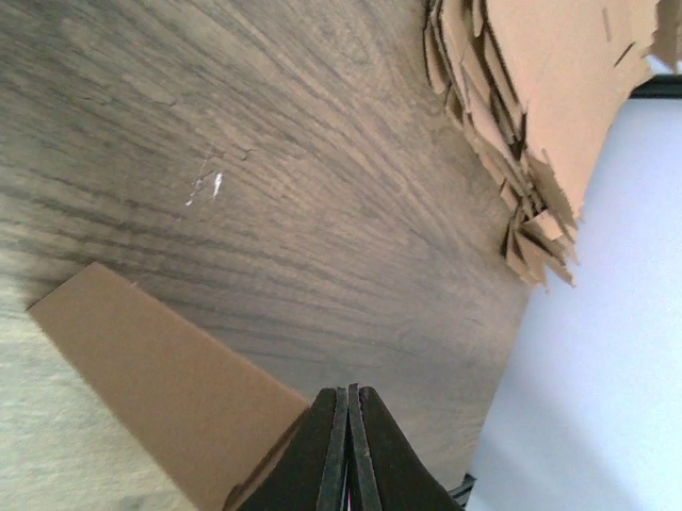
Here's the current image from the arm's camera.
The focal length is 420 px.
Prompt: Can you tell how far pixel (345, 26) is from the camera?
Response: Close to 24.5cm.

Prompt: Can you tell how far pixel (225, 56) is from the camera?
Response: Close to 19.5cm.

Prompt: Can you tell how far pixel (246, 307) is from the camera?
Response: Close to 24.2cm.

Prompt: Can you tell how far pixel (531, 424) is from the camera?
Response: Close to 68.1cm.

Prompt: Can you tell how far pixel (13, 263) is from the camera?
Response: Close to 15.3cm.

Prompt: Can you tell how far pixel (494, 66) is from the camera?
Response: Close to 33.3cm.

